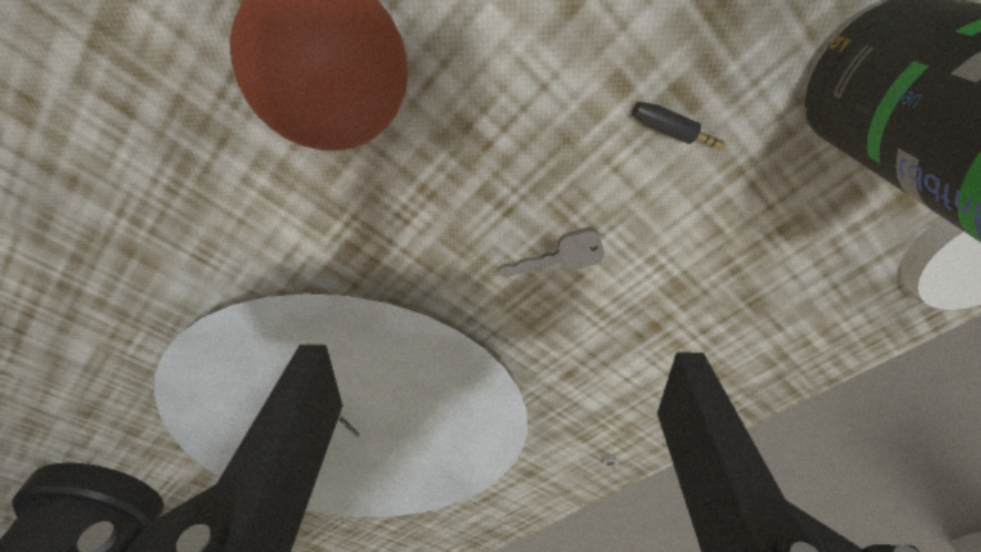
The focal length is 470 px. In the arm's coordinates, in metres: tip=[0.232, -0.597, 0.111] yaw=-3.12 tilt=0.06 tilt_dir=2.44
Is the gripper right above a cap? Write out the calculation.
Cap: pixel (944, 267)
Spot straight below the gripper: (491, 179)
Gap right in the image ≈ 0.213 m
Gap up in the image ≈ -0.041 m
Image right, in the arm's axes = (cos(yaw), sin(yaw)) = (cos(-3.12), sin(-3.12)) = (-1.000, -0.022)
Image up, in the arm's axes = (-sin(yaw), cos(yaw)) = (0.022, -1.000)
Move = gap right × image right + gap up × image up = 0.213 × (-1.000, -0.022) + (-0.041) × (0.022, -1.000) = (-0.214, 0.036) m
New position = tip + move = (0.232, -0.597) + (-0.214, 0.036) = (0.018, -0.561) m
Length of the move = √((-0.214)² + 0.036²) = 0.217 m
Lined up (within 0.02 m)? 0.217 ≥ 0.02, so no
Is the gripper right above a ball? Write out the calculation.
Ball: pixel (319, 69)
Spot straight below the gripper: (491, 179)
Gap right in the image ≈ -0.047 m
Gap up in the image ≈ 0.057 m
Image right, in the arm's axes = (cos(yaw), sin(yaw)) = (cos(-3.12), sin(-3.12)) = (-1.000, -0.022)
Image up, in the arm's axes = (-sin(yaw), cos(yaw)) = (0.022, -1.000)
Move = gap right × image right + gap up × image up = -0.047 × (-1.000, -0.022) + 0.057 × (0.022, -1.000) = (0.048, -0.056) m
New position = tip + move = (0.232, -0.597) + (0.048, -0.056) = (0.280, -0.653) m
Length of the move = √(0.048² + (-0.056)²) = 0.074 m
Lined up (within 0.02 m)? 0.074 ≥ 0.02, so no
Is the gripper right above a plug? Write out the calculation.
Plug: pixel (673, 124)
Spot straight below the gripper: (491, 179)
Gap right in the image ≈ 0.071 m
Gap up in the image ≈ 0.026 m
Image right, in the arm's axes = (cos(yaw), sin(yaw)) = (cos(-3.12), sin(-3.12)) = (-1.000, -0.022)
Image up, in the arm's axes = (-sin(yaw), cos(yaw)) = (0.022, -1.000)
Move = gap right × image right + gap up × image up = 0.071 × (-1.000, -0.022) + 0.026 × (0.022, -1.000) = (-0.070, -0.028) m
New position = tip + move = (0.232, -0.597) + (-0.070, -0.028) = (0.162, -0.625) m
Length of the move = √((-0.070)² + (-0.028)²) = 0.075 m
Lined up (within 0.02 m)? 0.075 ≥ 0.02, so no
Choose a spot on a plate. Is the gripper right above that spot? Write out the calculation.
Plate: pixel (390, 388)
Spot straight below the gripper: (491, 179)
Gap right in the image ≈ -0.060 m
Gap up in the image ≈ -0.134 m
Image right, in the arm's axes = (cos(yaw), sin(yaw)) = (cos(-3.12), sin(-3.12)) = (-1.000, -0.022)
Image up, in the arm's axes = (-sin(yaw), cos(yaw)) = (0.022, -1.000)
Move = gap right × image right + gap up × image up = -0.060 × (-1.000, -0.022) + (-0.134) × (0.022, -1.000) = (0.057, 0.135) m
New position = tip + move = (0.232, -0.597) + (0.057, 0.135) = (0.289, -0.462) m
Length of the move = √(0.057² + 0.135²) = 0.147 m
Lined up (within 0.02 m)? 0.147 ≥ 0.02, so no
